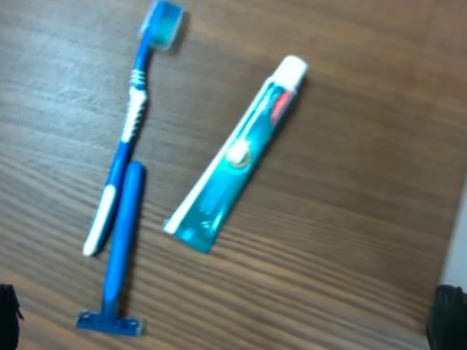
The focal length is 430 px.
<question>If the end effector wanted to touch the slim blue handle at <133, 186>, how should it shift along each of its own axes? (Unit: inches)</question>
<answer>2.4 inches to the left, 2.8 inches down, 6.9 inches forward</answer>
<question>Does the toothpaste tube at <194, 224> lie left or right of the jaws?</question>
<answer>left</answer>
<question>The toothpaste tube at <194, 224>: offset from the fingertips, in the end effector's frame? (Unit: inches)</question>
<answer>0.8 inches to the left, 3.7 inches down, 6.5 inches forward</answer>
